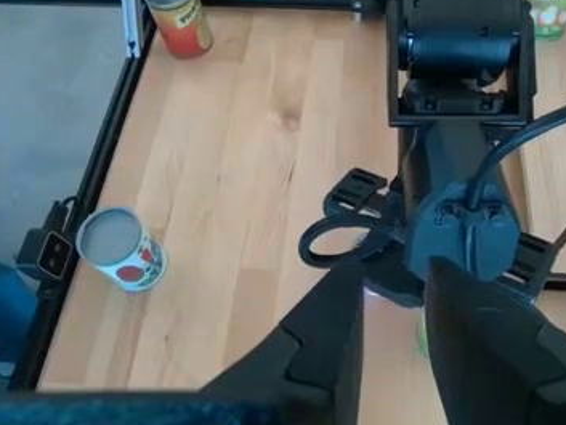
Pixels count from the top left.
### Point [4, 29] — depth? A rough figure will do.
1.98 metres.

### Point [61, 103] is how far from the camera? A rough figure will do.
Depth: 1.77 metres.

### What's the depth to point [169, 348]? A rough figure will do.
I'd estimate 0.57 metres.

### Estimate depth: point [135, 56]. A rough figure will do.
0.77 metres.

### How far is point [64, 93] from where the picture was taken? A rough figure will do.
Looks like 1.79 metres.

